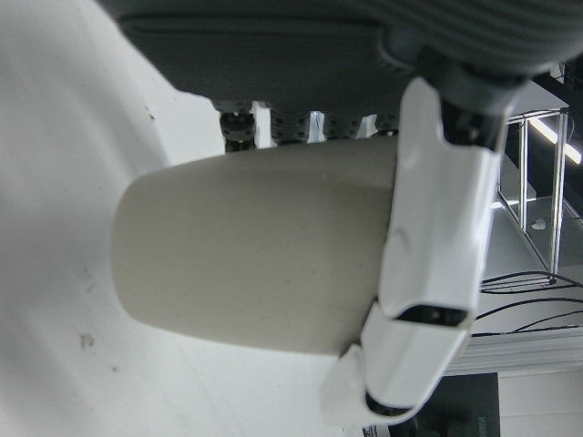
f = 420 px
Which one is closer up, the cup located at column 256, row 250 or the spot at pixel column 268, row 385?
Answer: The cup located at column 256, row 250.
Please tell me the depth of the spot at pixel column 272, row 188 as seen from the camera.
Answer: ~11.7 centimeters.
Tell me the distance from the camera to the spot at pixel column 29, row 228.
Answer: ~16.1 centimeters.
Measure the spot at pixel column 268, row 385 to the spot at pixel column 272, row 188, straight line.
Answer: ~31.6 centimeters.
Give me the depth of the spot at pixel column 258, row 212.
Answer: ~11.5 centimeters.
Give me the depth of the spot at pixel column 225, row 228.
Answer: ~11.8 centimeters.
camera to the spot at pixel column 360, row 181 distance pls
Answer: ~11.1 centimeters.
What's the as-the-crow-flies distance from the cup located at column 256, row 250 to the spot at pixel column 29, row 228?
Answer: ~10.2 centimeters.
